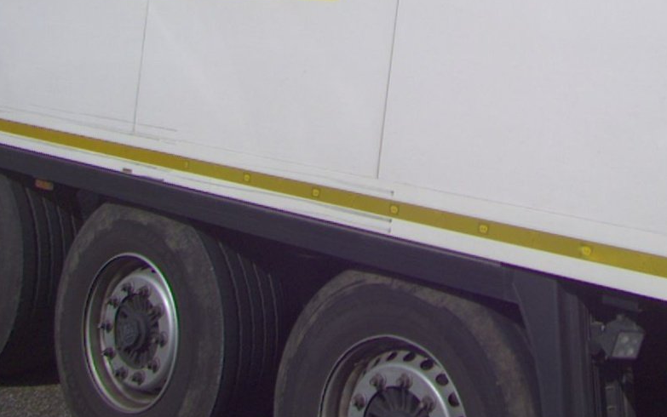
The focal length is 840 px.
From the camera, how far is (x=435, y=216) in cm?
258

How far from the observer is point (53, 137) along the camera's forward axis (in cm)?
371

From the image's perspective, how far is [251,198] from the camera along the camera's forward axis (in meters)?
3.28

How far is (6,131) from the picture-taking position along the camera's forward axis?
13.0ft

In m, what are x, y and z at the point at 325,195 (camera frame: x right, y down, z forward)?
(-0.02, -0.05, 3.21)

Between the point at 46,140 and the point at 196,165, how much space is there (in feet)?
2.86

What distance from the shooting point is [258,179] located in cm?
288

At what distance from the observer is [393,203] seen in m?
2.51

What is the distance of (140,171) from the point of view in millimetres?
3618

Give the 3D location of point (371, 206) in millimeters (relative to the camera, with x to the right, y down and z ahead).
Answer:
(119, -6, 2508)

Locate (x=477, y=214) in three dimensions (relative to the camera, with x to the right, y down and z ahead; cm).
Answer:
(40, 2, 234)

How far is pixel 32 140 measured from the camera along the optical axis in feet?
12.5

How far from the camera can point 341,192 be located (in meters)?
2.62
